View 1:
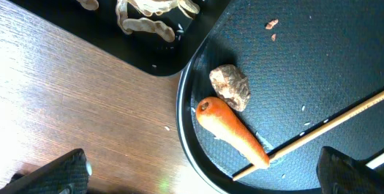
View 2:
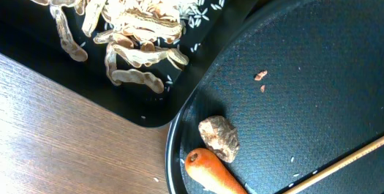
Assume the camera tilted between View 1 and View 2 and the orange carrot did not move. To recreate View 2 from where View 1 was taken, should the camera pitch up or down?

up

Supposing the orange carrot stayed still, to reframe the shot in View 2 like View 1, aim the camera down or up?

down

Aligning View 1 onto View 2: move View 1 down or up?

down

